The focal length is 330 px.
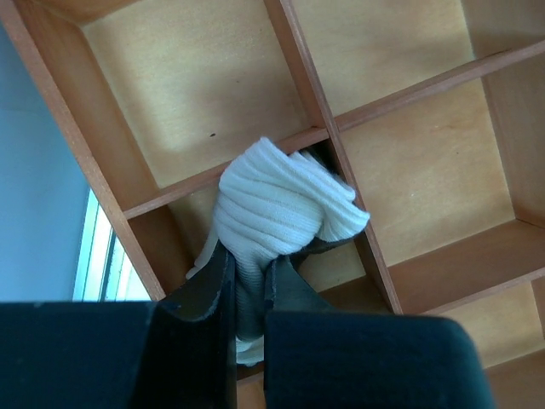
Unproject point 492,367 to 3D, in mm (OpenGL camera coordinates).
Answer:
(128, -93, -191)

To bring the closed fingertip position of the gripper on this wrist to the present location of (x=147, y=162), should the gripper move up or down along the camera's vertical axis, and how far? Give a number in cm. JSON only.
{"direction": "up", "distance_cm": 4.0}

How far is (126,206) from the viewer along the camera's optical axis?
0.134 metres

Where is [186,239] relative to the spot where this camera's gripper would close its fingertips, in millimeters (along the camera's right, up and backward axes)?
(-40, 0, -30)

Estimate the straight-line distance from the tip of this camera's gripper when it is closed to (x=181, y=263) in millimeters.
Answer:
43

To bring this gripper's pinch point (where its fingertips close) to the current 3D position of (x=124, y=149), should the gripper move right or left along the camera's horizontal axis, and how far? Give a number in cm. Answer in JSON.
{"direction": "left", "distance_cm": 6.0}

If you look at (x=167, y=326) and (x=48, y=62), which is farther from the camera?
(x=48, y=62)

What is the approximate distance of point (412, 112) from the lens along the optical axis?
16.8 centimetres

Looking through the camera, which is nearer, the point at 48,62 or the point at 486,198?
the point at 48,62

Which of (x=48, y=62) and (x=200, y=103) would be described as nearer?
(x=48, y=62)

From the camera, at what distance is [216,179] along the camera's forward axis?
0.134 m

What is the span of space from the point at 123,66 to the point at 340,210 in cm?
12.0

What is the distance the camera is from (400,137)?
0.171m

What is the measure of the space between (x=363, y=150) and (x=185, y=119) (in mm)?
90

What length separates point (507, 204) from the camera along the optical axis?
18.1 centimetres

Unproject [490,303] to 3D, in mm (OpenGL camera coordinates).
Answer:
(121, -53, -182)

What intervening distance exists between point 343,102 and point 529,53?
0.247 ft

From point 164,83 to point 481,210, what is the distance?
177 millimetres

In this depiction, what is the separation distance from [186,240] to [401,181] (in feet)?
0.389

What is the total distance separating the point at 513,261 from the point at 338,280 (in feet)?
0.279

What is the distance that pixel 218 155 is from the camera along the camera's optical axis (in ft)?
0.547

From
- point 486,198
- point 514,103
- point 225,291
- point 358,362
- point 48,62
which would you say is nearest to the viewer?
point 358,362

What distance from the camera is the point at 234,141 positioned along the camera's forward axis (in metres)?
0.165

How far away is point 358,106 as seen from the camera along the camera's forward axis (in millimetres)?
166

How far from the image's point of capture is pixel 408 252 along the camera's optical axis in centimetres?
18.5

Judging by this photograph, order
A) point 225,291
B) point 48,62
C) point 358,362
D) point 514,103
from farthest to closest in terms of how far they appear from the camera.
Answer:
point 514,103 > point 48,62 > point 225,291 > point 358,362

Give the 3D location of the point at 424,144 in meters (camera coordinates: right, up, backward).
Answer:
(0.080, 0.032, -0.172)
